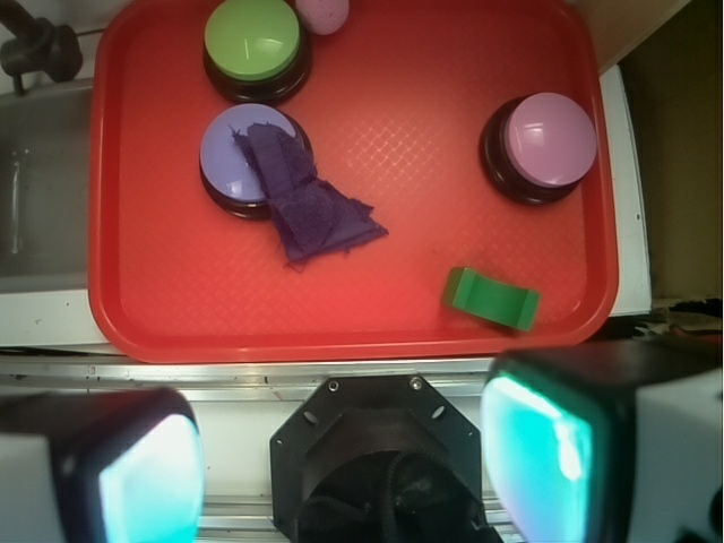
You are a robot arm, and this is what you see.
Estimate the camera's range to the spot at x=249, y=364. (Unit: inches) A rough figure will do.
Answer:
~11in
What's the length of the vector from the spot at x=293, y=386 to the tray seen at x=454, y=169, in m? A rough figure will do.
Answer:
~0.21m
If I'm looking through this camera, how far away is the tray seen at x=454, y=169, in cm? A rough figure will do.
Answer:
~30cm
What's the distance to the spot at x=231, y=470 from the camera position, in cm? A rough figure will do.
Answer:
~28cm
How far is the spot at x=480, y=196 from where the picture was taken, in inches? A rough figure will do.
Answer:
~12in
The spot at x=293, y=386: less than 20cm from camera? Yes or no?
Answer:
No
